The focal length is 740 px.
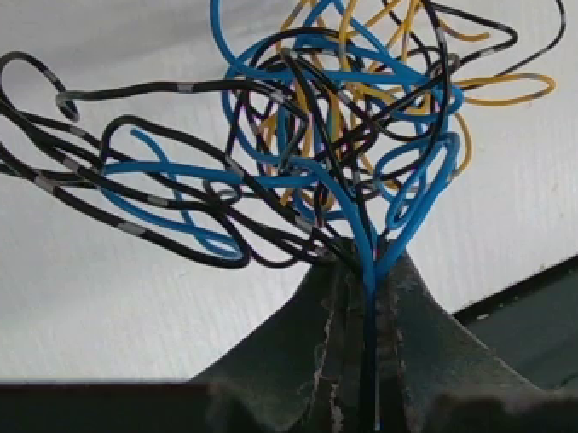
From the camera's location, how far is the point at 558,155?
0.927 feet

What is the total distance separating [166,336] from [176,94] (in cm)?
8.3

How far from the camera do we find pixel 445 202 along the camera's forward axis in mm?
270

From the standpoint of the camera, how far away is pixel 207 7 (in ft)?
0.677

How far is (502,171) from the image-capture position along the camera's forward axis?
274 mm

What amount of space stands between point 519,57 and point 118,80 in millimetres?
140

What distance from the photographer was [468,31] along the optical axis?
0.793ft

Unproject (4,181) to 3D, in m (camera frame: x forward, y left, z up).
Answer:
(0.207, 0.077, 0.010)

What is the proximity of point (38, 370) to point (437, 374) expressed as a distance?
185mm

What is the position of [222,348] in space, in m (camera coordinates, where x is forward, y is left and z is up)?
(0.260, 0.022, -0.045)

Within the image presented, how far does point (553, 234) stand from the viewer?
301 mm

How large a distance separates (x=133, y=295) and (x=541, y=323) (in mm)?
184

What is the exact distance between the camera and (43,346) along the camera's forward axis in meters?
0.233

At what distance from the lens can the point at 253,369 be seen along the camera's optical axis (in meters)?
0.082

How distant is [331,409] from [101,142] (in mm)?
149

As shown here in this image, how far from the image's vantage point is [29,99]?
20.0 cm

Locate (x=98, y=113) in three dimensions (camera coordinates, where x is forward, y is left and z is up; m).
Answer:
(0.209, 0.053, 0.029)

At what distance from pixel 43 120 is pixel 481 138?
14.9cm
